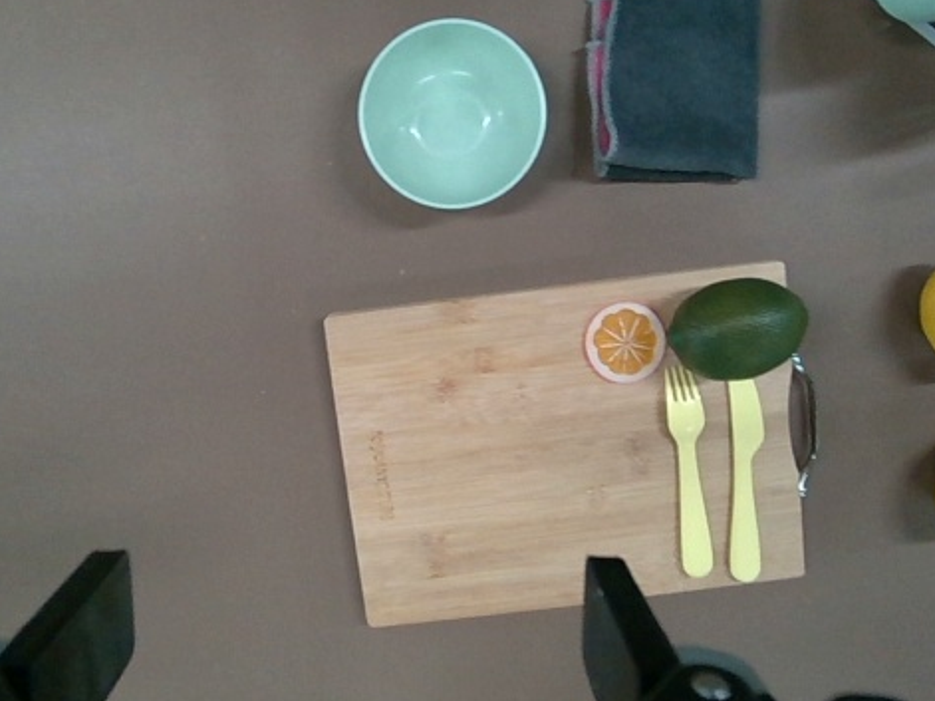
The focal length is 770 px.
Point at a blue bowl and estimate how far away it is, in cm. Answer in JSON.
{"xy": [453, 104], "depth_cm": 53.2}
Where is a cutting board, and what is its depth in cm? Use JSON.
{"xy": [501, 465], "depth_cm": 56.0}
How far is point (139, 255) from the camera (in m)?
0.561
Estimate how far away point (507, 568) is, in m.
0.570
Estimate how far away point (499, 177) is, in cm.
50.8
